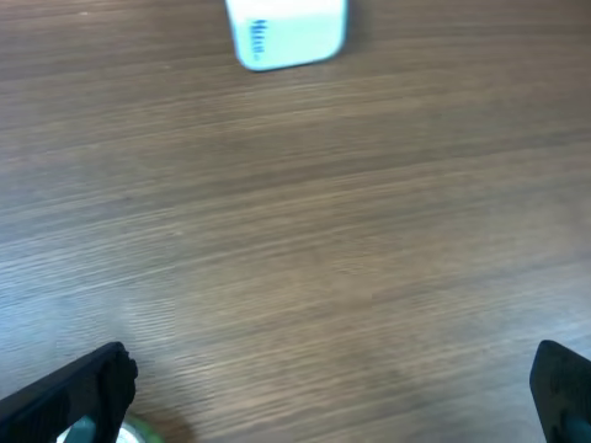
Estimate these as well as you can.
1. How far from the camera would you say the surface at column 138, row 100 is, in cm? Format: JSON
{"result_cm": 32.9}
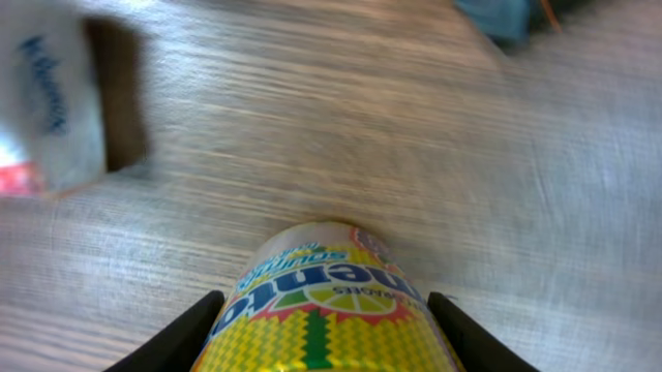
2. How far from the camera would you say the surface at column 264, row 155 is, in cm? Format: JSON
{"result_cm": 10.8}
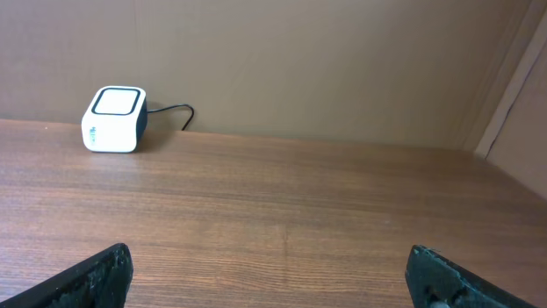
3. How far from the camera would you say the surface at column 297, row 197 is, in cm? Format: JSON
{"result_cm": 44.0}
